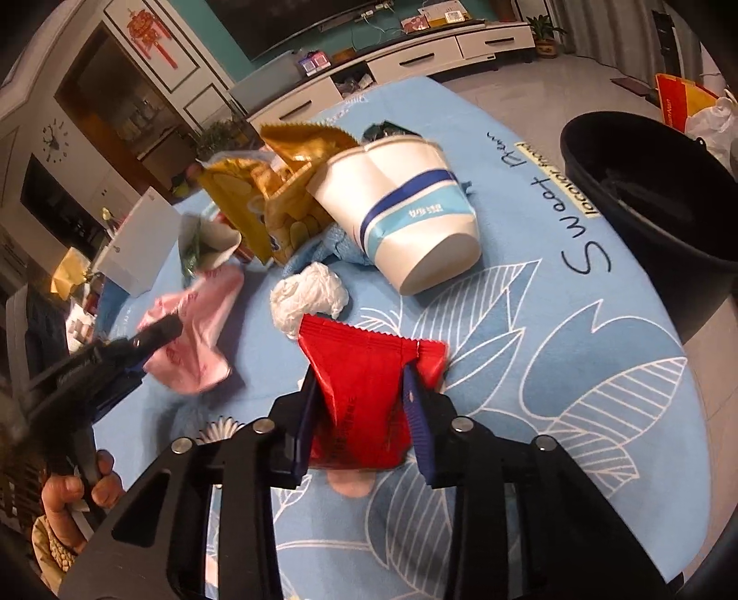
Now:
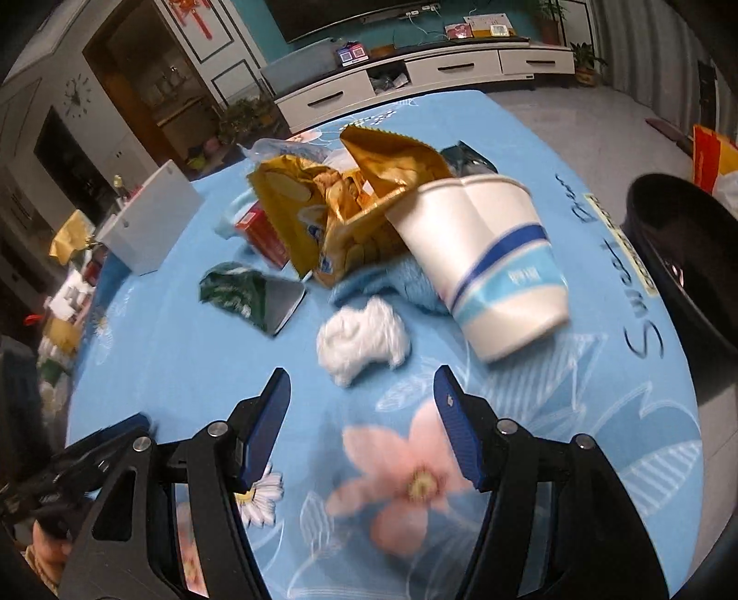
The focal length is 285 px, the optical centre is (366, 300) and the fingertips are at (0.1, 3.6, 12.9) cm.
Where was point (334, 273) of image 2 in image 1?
[283, 250]
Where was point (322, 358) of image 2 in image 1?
[274, 317]
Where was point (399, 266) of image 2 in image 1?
[329, 231]
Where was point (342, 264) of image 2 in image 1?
[288, 241]
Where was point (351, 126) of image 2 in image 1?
[264, 128]
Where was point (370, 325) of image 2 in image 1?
[308, 282]
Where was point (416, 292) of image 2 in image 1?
[345, 250]
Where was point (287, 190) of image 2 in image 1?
[233, 187]
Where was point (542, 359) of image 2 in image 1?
[472, 290]
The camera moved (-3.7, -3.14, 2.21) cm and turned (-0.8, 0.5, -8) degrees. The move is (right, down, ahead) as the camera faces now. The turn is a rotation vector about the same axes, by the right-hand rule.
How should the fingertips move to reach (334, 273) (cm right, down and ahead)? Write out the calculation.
Same point in image 1: (283, 250)
Lens distortion: too large to triangulate
Depth ≈ 18.1 cm
Right of the camera = (x - centre x) × depth / focal length = (334 - 366) × 18.1 / 285 = -2.0 cm
Down from the camera = (y - centre y) × depth / focal length = (273 - 300) × 18.1 / 285 = -1.7 cm
Offset = (right, down, depth) - fingertips = (-2.0, -1.7, 18.1) - (0.1, 3.6, 12.9) = (-2.1, -5.3, 5.2) cm
Between the fingers? no
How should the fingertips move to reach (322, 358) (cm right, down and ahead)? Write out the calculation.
Same point in image 1: (274, 317)
Lens distortion: small
With the camera's turn undone = (274, 317) rotated by (0.8, -0.5, 8) degrees = (270, 300)
Parallax in y = 300 - 358 = -58 px
Pixels from centre = 300 - 300 = 0 px
Depth = (focal length × move down - pixels from centre × move ahead) / parallax = (285 × (-3.14) - 0 × 2.21) / (-58) = (-894.9 - 0) / (-58) = -894.9 / (-58) = 15.4 cm
Right of the camera = (x - centre x) × depth / focal length = (322 - 366) × 15.4 / 285 = -2.4 cm
Down from the camera = (y - centre y) × depth / focal length = (358 - 300) × 15.4 / 285 = 3.1 cm
Offset = (right, down, depth) - fingertips = (-2.4, 3.1, 15.4) - (0.1, 3.6, 12.9) = (-2.5, -0.5, 2.5) cm
Between the fingers? no
